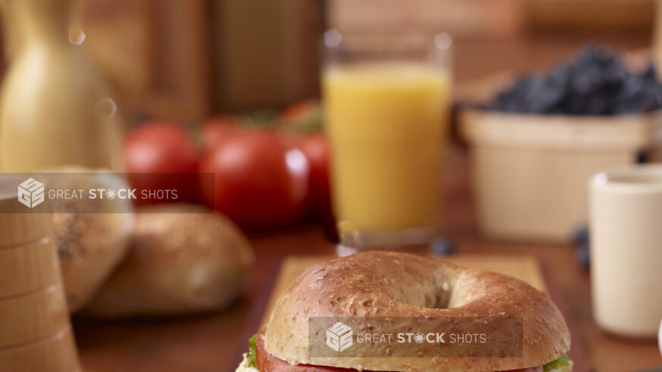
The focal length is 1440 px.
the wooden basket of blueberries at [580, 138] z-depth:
858 millimetres
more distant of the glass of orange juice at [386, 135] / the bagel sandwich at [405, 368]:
The glass of orange juice
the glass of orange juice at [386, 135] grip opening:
74 millimetres
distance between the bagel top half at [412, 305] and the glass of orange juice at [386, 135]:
386 millimetres
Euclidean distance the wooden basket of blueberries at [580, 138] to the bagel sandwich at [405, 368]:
391 millimetres
